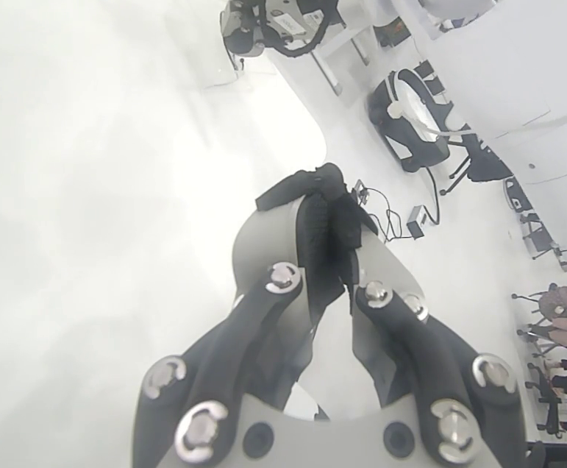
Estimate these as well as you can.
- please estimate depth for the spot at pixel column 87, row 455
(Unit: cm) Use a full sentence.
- Looking through the camera, the spot at pixel column 87, row 455 is about 23.8 cm away.
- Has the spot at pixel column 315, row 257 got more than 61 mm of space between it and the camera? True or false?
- true
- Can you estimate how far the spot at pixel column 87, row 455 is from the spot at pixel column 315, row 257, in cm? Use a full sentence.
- The distance separating the spot at pixel column 315, row 257 and the spot at pixel column 87, row 455 is roughly 21.6 cm.
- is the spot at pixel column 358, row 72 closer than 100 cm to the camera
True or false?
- false
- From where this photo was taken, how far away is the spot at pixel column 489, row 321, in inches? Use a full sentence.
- The spot at pixel column 489, row 321 sits 103.3 in from the camera.
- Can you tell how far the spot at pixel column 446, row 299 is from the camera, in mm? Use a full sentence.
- Measured from the camera, the spot at pixel column 446, row 299 is 2163 mm away.
